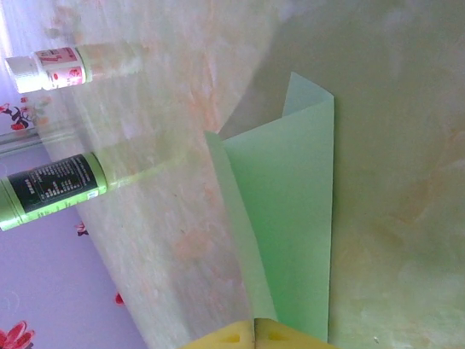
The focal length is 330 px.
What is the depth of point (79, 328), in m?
0.664
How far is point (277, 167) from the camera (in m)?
0.122
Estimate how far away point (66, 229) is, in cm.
71.2
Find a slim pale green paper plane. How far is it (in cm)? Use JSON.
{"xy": [275, 166], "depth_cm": 12.2}
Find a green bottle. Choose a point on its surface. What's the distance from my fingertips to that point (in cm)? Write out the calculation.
Where the fingertips would meet: pixel (254, 335), depth ≈ 9.3 cm
Green bottle: pixel (20, 198), depth ≈ 31.8 cm
Ahead = object depth - fingertip depth = 31.8 - 9.3 = 22.5 cm
Right of the fingertips ≈ -22.1 cm
Down from the fingertips ≈ -4.3 cm
Total distance = sqrt(ahead^2 + right^2 + down^2) = sqrt(22.5^2 + (-22.1)^2 + (-4.3)^2) = 31.8 cm
